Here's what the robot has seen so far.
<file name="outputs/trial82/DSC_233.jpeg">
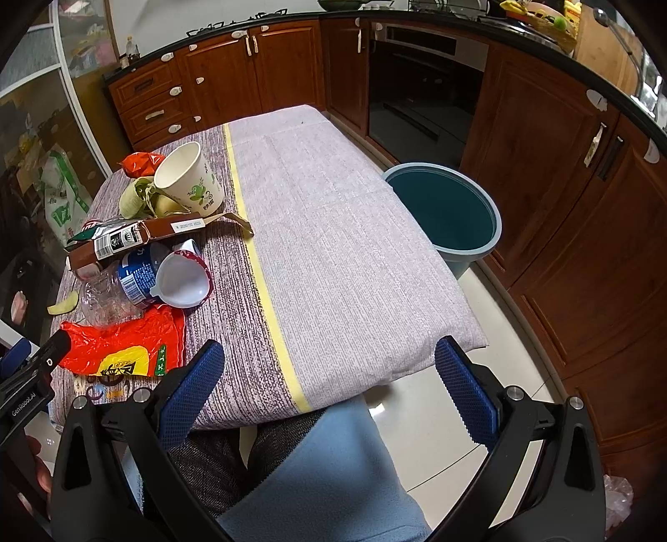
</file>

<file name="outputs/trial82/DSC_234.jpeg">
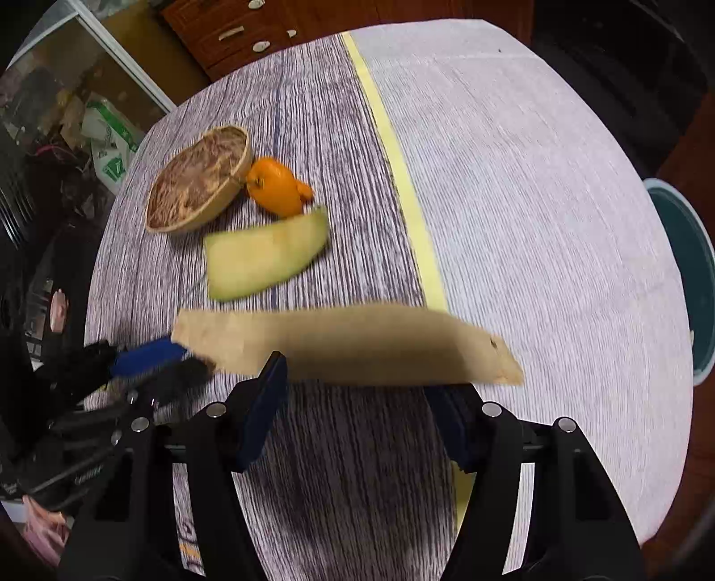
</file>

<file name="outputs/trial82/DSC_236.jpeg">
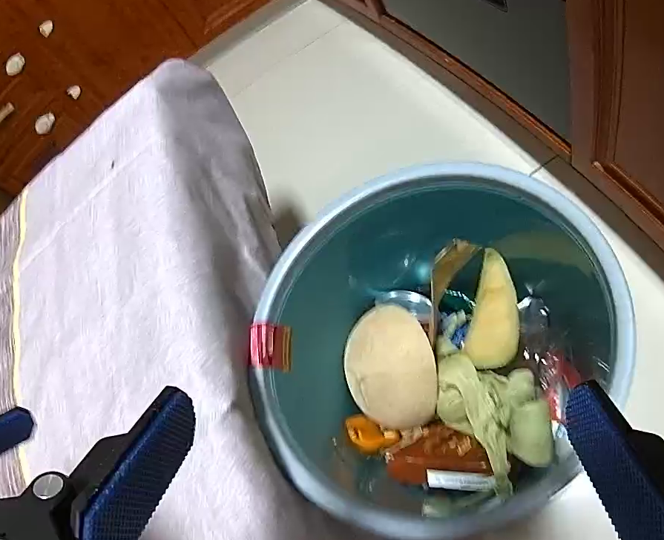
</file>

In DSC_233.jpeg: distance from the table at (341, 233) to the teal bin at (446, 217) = 35.4 cm.
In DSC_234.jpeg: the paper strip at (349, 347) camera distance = 12.2 cm.
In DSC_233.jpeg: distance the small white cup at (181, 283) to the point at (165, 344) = 6.4 cm.
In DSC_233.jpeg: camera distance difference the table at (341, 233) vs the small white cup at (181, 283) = 7.1 cm.
